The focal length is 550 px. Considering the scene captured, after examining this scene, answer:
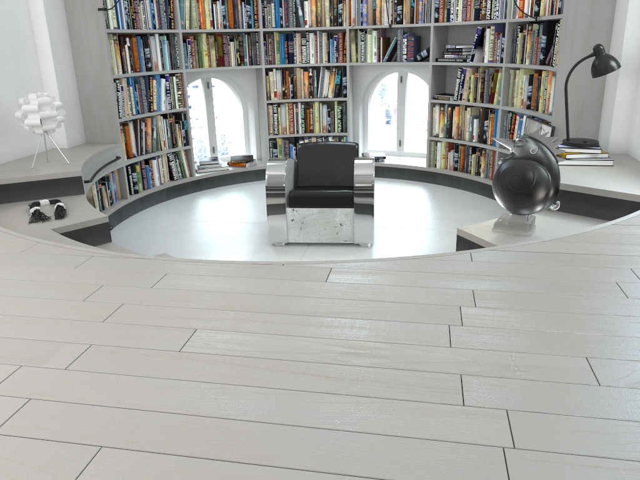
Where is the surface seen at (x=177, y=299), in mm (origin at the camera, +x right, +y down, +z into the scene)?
(-488, 260, 1900)

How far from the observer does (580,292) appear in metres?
1.87

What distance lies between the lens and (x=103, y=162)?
4683 mm

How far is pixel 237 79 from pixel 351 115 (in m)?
1.37

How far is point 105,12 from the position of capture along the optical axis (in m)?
4.69

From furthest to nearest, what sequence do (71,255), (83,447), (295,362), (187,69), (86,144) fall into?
1. (187,69)
2. (86,144)
3. (71,255)
4. (295,362)
5. (83,447)

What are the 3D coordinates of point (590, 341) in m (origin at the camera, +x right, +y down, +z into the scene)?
(0.77, 0.33, 1.57)

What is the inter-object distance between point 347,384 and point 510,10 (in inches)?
175

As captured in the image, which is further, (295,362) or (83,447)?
(295,362)

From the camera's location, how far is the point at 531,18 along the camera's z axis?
459 centimetres

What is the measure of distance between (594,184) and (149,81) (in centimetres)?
401

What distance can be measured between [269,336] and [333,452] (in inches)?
20.7

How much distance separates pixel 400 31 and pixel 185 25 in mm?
2210

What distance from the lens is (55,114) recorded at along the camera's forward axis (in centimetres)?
395

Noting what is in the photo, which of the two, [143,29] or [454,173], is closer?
[143,29]

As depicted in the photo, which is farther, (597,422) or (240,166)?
(240,166)

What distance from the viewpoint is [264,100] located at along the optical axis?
243 inches

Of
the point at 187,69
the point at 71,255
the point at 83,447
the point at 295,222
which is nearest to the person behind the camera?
the point at 83,447

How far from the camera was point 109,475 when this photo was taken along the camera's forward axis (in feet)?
3.70

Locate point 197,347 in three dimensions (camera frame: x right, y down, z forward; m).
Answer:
(-0.35, 0.36, 1.59)

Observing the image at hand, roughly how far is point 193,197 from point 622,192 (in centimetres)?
407

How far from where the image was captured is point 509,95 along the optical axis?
16.7 ft

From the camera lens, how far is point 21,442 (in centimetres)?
123
